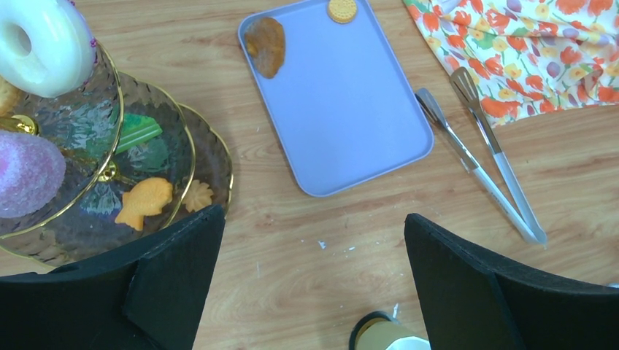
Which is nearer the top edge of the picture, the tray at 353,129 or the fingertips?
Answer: The tray at 353,129
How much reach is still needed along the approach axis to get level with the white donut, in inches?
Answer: Around 3.7 in
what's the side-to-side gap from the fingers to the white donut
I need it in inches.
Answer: Left 6.4 in
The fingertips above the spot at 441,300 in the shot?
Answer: Yes
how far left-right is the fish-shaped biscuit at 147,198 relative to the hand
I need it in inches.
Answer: Left 6.4 in
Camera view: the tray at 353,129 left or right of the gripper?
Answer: Right
